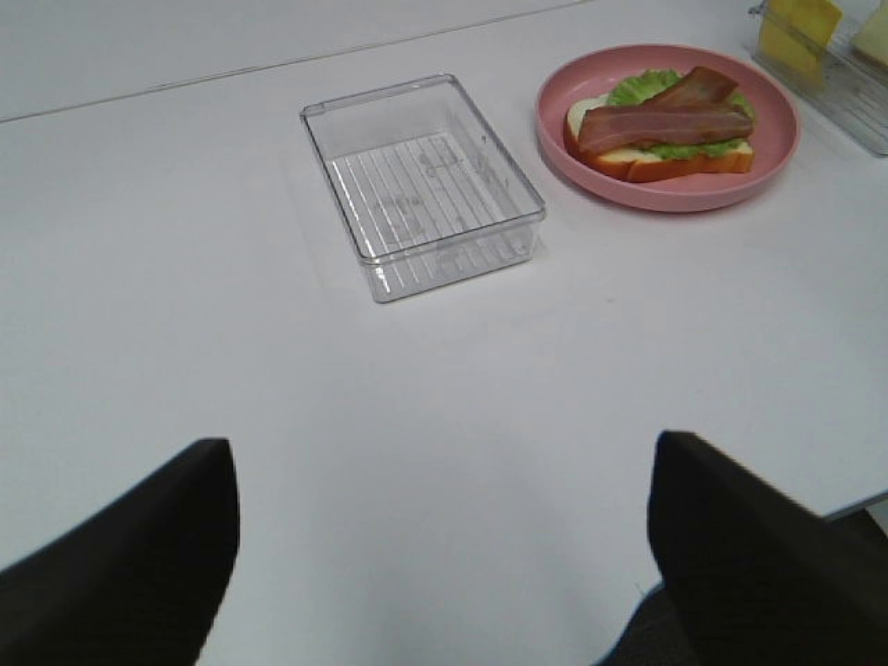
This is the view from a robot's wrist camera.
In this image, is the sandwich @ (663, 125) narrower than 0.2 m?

yes

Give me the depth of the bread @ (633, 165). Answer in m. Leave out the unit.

0.532

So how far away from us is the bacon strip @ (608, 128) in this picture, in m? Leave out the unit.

0.541

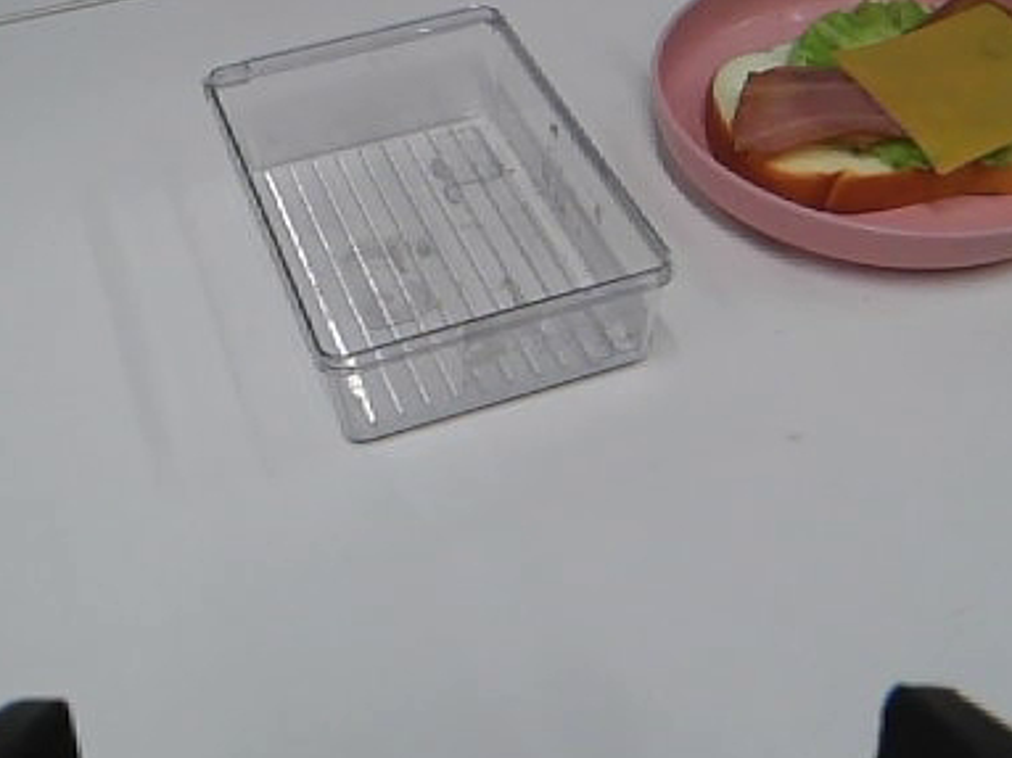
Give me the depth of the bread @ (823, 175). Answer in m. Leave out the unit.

0.533

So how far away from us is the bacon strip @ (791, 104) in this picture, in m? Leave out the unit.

0.545

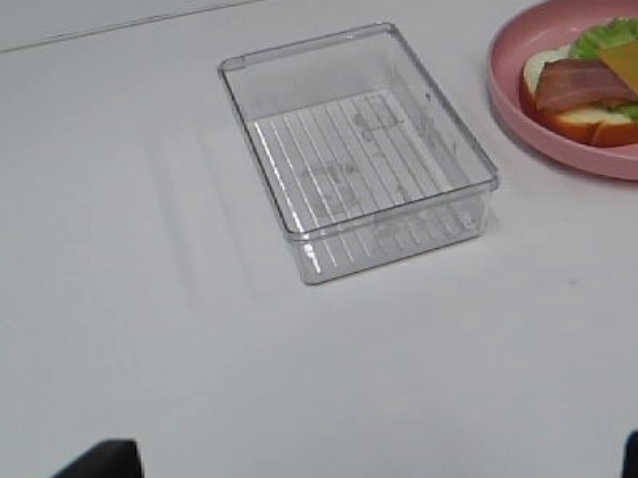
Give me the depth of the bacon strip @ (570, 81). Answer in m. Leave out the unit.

0.545

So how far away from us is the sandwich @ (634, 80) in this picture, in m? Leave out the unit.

0.545

